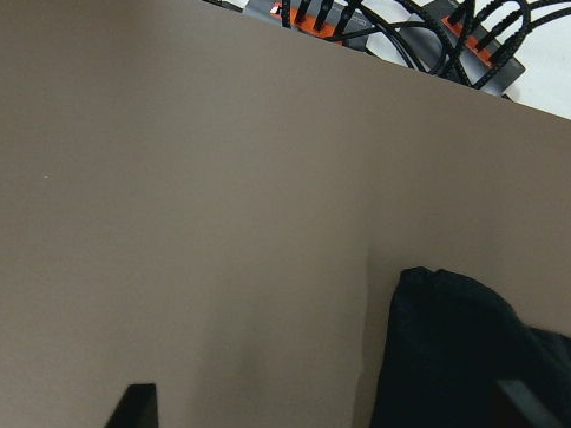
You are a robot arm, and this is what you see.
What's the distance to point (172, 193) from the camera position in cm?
29 cm
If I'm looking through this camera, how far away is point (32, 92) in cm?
28 cm
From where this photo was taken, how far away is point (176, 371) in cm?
26 cm
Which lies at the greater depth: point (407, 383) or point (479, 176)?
point (479, 176)
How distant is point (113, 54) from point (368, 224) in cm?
17 cm
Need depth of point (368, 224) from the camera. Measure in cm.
31 cm
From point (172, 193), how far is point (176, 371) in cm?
9 cm
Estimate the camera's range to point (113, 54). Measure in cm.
30 cm
